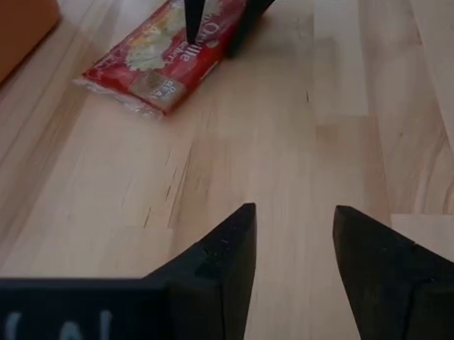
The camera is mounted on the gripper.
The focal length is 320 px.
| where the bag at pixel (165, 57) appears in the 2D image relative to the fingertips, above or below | above |
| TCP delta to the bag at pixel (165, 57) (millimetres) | 104 to the left, then 49 up, then 202 forward |
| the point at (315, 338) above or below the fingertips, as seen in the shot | below |
